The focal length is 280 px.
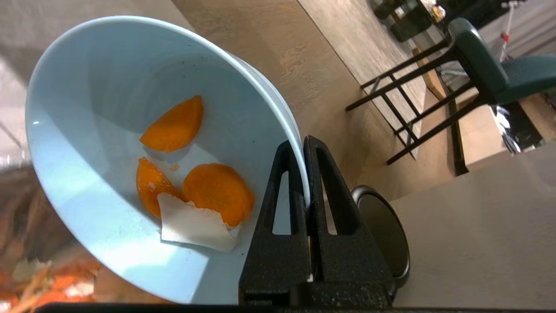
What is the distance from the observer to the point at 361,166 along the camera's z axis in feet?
4.83

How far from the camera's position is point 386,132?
2.00 meters

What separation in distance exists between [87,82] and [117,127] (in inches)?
1.16

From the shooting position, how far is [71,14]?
0.69 metres

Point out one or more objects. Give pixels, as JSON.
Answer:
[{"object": "scraps", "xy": [195, 191]}]

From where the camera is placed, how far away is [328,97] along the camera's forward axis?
5.221 feet

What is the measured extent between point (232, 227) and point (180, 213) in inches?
1.16

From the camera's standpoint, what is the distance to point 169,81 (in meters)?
0.13

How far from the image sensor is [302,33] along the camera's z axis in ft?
5.85

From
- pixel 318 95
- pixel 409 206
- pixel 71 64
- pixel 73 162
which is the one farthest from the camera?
pixel 318 95

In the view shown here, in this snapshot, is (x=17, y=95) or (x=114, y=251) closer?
(x=114, y=251)

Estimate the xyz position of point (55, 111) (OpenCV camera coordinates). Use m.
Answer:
(-0.091, -0.019, 0.112)

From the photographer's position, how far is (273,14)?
1623mm

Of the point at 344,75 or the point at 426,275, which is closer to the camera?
the point at 426,275

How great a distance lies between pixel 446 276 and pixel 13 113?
34.53 inches

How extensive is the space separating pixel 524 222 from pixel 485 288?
165 millimetres

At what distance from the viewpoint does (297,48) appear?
1.63 metres

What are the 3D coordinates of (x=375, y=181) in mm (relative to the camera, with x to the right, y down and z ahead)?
(524, 126, 1510)
